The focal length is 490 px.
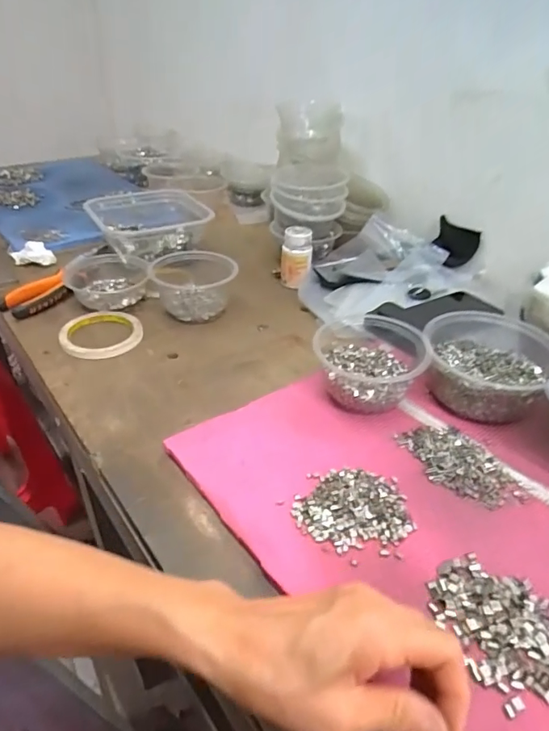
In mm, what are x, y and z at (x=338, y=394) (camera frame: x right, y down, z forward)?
(64, 30, 489)

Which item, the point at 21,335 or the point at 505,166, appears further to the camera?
the point at 505,166

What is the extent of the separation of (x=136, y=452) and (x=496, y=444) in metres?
0.343

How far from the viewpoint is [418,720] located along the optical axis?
0.239 metres

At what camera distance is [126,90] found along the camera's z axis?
2.663 feet

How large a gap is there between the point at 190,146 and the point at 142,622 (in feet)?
3.494

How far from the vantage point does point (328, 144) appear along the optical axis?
816 millimetres

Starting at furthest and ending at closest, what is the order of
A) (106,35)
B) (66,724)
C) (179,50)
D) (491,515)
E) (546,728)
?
(66,724), (179,50), (106,35), (491,515), (546,728)

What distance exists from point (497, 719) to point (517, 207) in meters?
0.622

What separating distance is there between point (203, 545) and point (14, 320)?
42.3cm

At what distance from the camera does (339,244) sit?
0.760 metres

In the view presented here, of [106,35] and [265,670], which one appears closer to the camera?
[265,670]

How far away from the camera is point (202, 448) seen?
0.450 m

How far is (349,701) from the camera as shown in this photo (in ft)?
0.753

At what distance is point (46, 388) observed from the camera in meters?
0.536

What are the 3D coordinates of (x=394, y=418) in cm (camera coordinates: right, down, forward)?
(12.1, 5.3, 49.3)

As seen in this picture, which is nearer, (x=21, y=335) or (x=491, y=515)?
(x=491, y=515)

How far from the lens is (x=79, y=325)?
62.4 centimetres

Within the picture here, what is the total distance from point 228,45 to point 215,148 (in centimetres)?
48.3

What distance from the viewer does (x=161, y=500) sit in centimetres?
41.7

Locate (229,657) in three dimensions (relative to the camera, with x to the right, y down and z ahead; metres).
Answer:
(-0.022, 0.142, 0.237)

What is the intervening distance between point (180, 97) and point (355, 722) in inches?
33.47

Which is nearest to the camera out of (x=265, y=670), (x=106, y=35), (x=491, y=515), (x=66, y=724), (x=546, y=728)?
(x=265, y=670)
